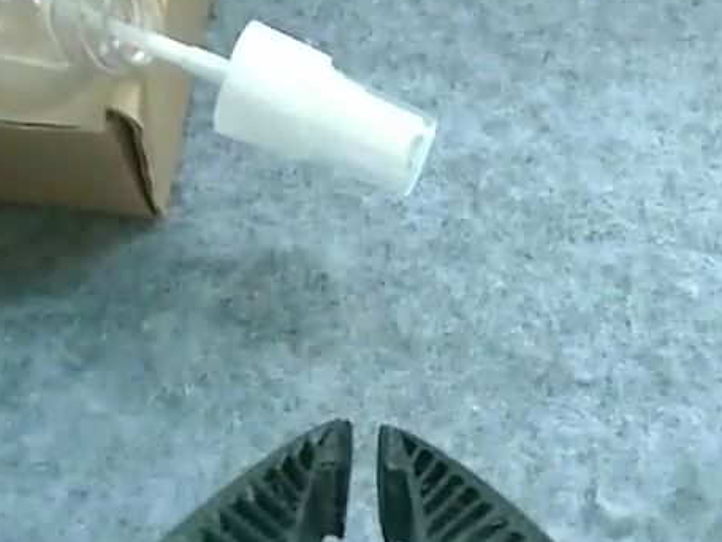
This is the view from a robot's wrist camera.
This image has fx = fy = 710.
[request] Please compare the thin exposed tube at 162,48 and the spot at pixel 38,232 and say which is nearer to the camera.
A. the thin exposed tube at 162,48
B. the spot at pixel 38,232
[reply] A
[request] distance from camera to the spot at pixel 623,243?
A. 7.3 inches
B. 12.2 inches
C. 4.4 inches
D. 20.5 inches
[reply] A
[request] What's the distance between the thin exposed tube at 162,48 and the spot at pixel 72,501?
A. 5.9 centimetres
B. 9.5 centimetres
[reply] B
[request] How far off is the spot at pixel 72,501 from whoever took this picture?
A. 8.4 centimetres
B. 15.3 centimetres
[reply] B
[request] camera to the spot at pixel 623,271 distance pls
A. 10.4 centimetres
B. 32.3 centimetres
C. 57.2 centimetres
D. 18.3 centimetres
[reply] D
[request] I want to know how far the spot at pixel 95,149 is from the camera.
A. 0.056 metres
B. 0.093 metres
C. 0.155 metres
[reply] C
